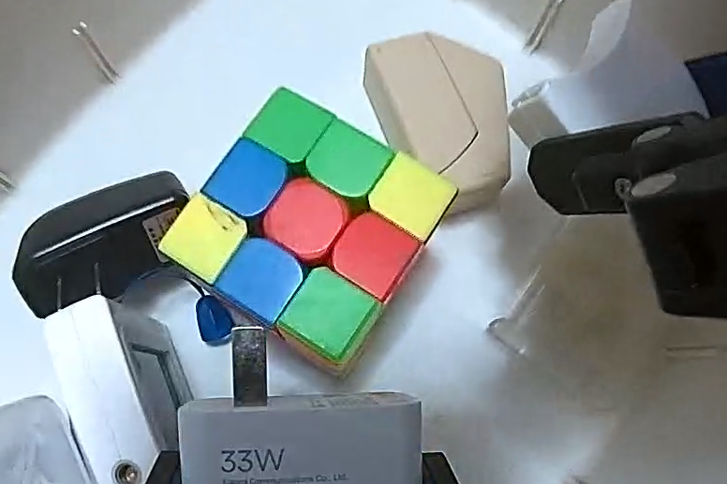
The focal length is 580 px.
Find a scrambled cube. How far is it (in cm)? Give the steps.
Position in the image: (310, 218)
Opposite edges: (216, 168), (401, 282)
Apparent span = √((401 - 216)² + (282 - 168)²) = 217 px
Actual span ≈ 5.3 cm
Depth = focal length · actual span / apparent span = 580 · 5.3 / 217 = 14.2 cm
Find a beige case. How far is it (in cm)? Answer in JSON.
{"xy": [440, 121], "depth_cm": 16.5}
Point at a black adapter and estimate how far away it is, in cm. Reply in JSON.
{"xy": [96, 242], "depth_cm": 15.9}
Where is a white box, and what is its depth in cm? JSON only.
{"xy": [119, 388], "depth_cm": 13.2}
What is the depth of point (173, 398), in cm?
16.1
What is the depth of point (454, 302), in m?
0.182
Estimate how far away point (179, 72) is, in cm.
19.8
